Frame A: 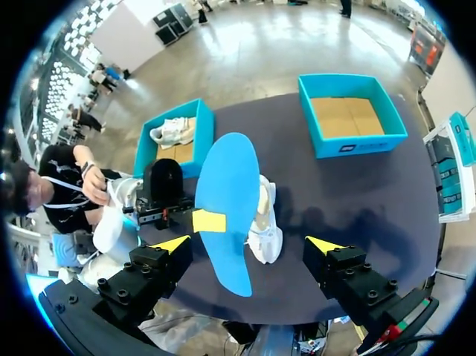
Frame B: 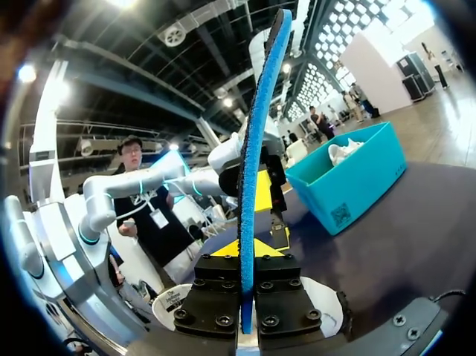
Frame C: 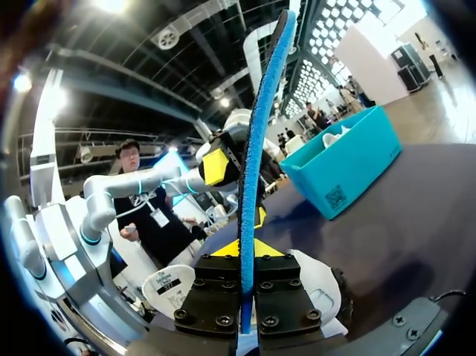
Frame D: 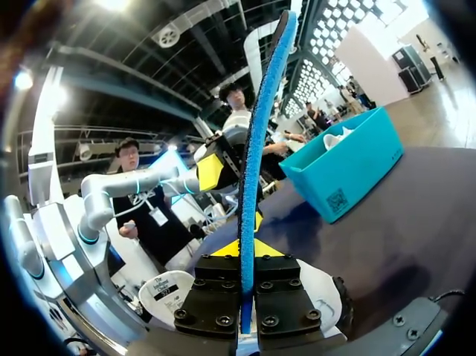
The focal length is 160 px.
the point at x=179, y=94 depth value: 4898 mm.
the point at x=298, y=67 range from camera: 6145 mm.
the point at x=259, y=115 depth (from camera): 64 mm.
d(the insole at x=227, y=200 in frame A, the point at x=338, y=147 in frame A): 420 mm.
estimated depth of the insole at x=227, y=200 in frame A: 185 mm.
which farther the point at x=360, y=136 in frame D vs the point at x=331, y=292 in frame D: The point at x=360, y=136 in frame D.
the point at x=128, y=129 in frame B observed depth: 4318 mm.
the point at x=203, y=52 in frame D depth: 3632 mm.
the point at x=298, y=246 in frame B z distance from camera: 367 mm.
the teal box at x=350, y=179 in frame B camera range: 282 mm.
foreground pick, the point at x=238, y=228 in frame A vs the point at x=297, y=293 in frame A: The point at x=238, y=228 in frame A.
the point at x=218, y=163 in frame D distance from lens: 175 mm.
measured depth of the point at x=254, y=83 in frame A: 1677 mm.
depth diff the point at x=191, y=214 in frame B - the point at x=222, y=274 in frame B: 3818 mm.
